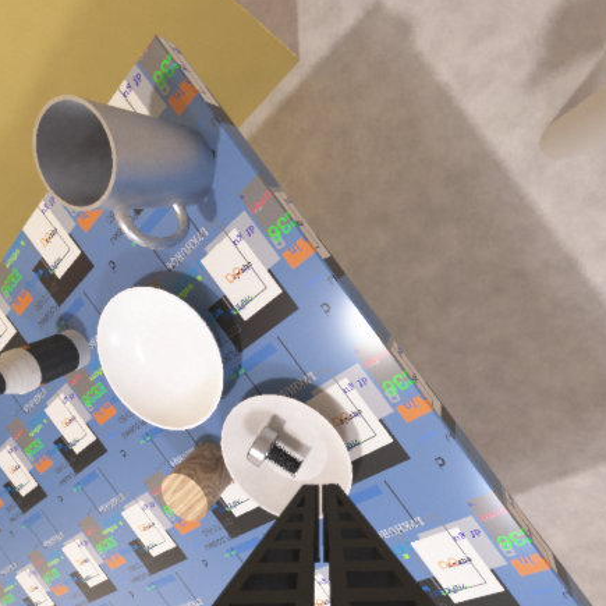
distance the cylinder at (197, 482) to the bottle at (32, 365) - 212 mm
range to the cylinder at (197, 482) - 389 mm
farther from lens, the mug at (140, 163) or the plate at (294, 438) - The plate
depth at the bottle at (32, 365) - 412 mm
